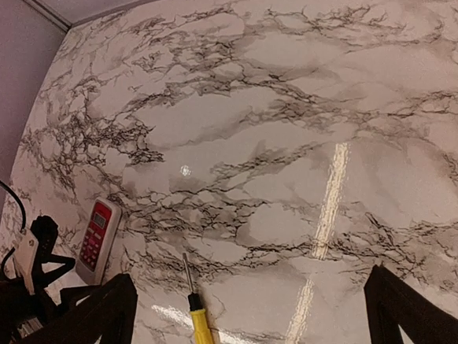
- Which way should the camera pan to push the slim white rectangular remote control out of the frame as quickly as possible: left or right?
- Right.
- If I draw an arrow from the slim white rectangular remote control to the gripper, does it point left or right?
- Right.
